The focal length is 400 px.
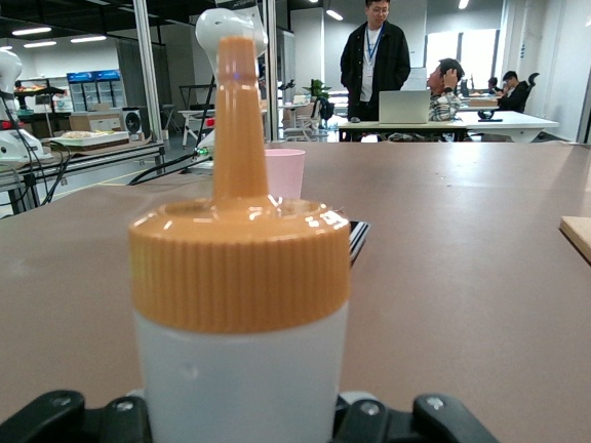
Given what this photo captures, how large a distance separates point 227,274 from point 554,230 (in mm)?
620

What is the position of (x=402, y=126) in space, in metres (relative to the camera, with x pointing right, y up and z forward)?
(0.679, 0.602, 2.539)

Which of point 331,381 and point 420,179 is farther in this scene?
point 420,179

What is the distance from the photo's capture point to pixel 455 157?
1.221m

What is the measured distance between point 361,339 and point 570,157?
1156 mm

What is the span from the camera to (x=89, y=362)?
0.985 feet

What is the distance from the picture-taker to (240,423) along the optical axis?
84 millimetres

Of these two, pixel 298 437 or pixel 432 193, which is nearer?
pixel 298 437

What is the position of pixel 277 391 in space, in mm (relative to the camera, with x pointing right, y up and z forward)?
(-4, -36, 84)

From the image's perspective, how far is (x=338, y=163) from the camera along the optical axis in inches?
45.45

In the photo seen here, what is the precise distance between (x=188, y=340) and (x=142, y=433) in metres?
0.032

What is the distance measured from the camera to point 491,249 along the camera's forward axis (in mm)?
505

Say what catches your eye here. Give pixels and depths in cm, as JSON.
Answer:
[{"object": "pink cup", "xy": [285, 174], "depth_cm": 49.5}, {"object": "sauce bottle", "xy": [241, 317], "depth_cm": 8.0}]

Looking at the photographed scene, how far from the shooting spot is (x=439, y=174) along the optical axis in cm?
96.6

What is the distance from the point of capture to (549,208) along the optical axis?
0.674 meters

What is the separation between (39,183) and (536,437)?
5.106 ft

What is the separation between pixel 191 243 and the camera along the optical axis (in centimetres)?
7.8

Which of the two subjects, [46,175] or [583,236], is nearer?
[583,236]
